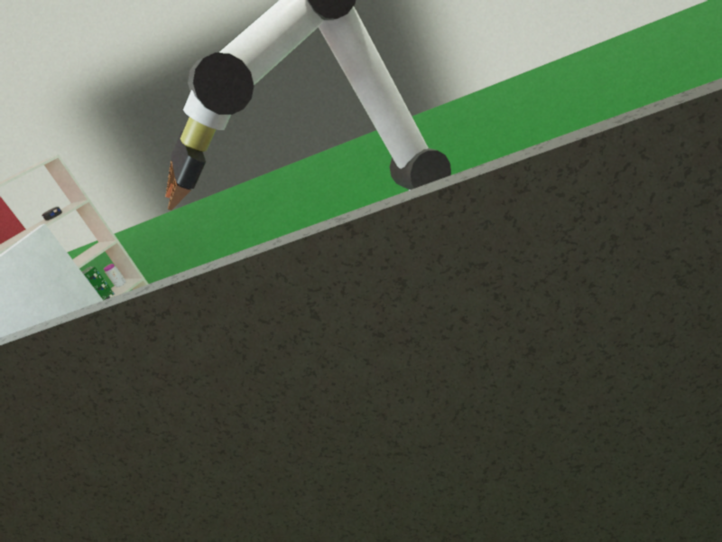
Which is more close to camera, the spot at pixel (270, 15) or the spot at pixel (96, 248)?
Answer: The spot at pixel (270, 15).
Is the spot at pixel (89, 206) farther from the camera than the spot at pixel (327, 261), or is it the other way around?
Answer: Looks like the spot at pixel (89, 206).
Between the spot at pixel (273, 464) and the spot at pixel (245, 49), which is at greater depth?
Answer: The spot at pixel (245, 49) is further away.
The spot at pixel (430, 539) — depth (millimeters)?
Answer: That's 638 mm.
